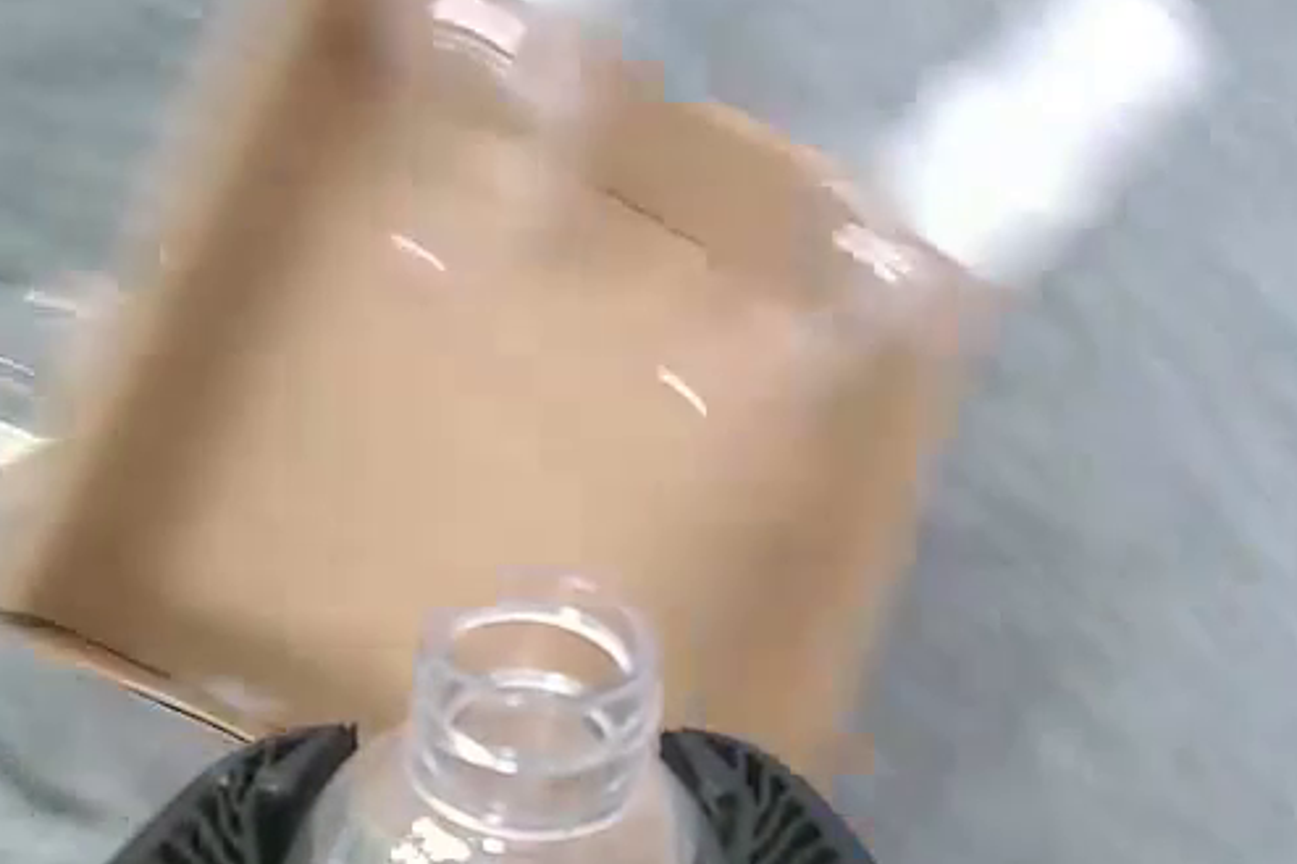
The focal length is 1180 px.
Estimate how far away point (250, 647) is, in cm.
26.9
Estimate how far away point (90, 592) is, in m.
0.259
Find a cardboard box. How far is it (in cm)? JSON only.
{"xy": [332, 421], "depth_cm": 28.0}
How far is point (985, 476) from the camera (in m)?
0.309
